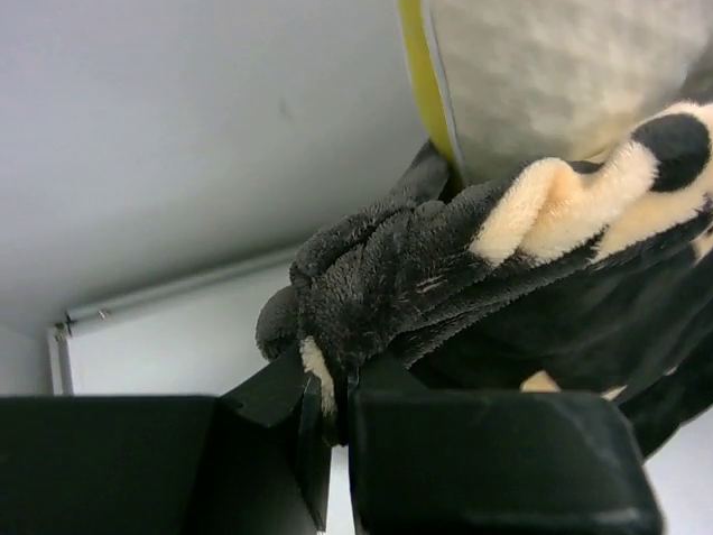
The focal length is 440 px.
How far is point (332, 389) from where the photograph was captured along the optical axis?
0.302 feet

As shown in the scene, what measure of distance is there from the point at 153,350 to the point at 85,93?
320 mm

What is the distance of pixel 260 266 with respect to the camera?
20.90 inches

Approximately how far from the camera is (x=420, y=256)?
0.108 m

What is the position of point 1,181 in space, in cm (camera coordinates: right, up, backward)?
(-24.8, 6.0, -30.0)

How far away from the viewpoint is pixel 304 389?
0.268ft

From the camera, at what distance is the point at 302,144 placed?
388 mm

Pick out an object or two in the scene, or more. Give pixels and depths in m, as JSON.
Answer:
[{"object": "pillow", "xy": [559, 66], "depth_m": 0.116}]

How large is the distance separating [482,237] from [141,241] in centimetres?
38.9

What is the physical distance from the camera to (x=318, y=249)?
12.0 cm

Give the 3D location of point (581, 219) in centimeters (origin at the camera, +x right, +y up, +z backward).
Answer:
(5.5, 1.2, -10.5)

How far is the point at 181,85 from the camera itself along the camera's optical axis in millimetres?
294

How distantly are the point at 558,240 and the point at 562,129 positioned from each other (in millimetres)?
39

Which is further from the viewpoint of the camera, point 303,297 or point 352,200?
point 352,200

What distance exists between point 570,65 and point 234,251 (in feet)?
1.409

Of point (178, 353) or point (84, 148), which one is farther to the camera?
point (178, 353)

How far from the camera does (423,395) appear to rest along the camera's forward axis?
0.111ft
